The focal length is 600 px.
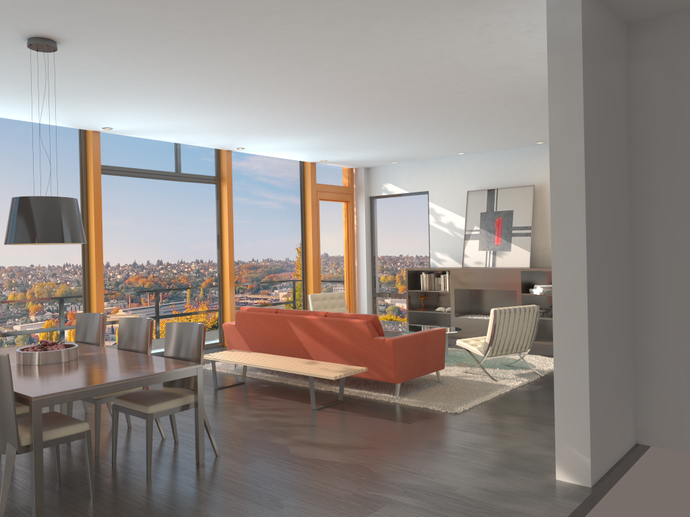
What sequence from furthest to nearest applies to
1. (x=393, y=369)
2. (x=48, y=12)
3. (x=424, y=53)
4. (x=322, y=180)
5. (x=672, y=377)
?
(x=322, y=180) → (x=393, y=369) → (x=424, y=53) → (x=672, y=377) → (x=48, y=12)

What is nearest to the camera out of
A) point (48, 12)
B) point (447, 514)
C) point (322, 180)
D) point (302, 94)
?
point (447, 514)

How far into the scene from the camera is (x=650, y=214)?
4406mm

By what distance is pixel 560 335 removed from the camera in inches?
150

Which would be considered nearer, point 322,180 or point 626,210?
point 626,210

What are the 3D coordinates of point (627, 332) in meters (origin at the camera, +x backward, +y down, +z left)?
(-4.36, 0.58, -2.06)

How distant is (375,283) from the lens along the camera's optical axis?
12016mm

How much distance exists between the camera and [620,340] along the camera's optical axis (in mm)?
4225

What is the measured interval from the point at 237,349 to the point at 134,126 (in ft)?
10.3

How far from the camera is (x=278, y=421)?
17.3 feet

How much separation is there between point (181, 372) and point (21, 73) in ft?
10.6

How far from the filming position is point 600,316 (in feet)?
12.7

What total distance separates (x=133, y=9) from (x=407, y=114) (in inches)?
155

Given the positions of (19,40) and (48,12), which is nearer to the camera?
(48,12)

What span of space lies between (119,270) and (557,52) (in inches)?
258

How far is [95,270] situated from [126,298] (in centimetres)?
71

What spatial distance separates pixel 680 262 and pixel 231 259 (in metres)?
6.78

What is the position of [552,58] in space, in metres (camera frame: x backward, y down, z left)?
(-3.81, -1.24, -1.32)

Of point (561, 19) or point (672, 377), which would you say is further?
point (672, 377)

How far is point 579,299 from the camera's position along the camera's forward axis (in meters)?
3.72

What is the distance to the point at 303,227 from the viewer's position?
11.1 m

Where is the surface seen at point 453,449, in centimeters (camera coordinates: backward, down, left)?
(-446, 146, -81)

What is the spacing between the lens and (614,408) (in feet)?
13.4
